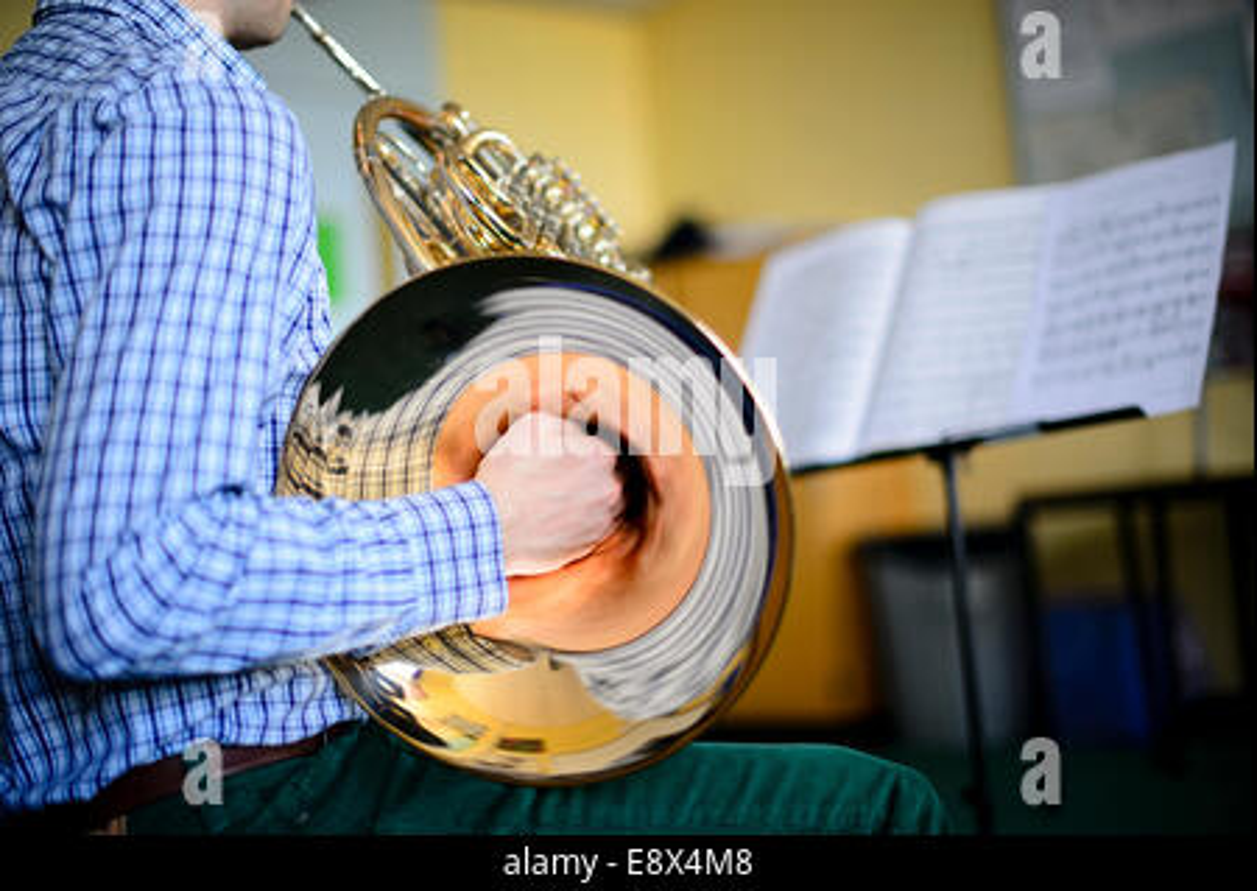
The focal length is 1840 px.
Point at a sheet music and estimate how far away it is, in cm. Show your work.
Location: (1129, 289)
Endpoints: (1068, 417), (1191, 152)
Size in the image = √((1191 - 1068)² + (417 - 152)²) = 292 px
Physical size ≈ 28.1 cm
Distance = focal length · physical size / size in the image = 1840 · 28.1 / 292 = 177.1 cm
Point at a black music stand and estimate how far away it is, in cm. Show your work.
Location: (962, 587)
Endpoints: (973, 437), (979, 833)
Size in the image = √((979 - 973)² + (833 - 437)²) = 396 px
Physical size ≈ 38.8 cm
Distance = focal length · physical size / size in the image = 1840 · 38.8 / 396 = 180.3 cm
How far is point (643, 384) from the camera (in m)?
1.224
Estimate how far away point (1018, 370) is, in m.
1.832
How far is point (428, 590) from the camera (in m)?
1.209
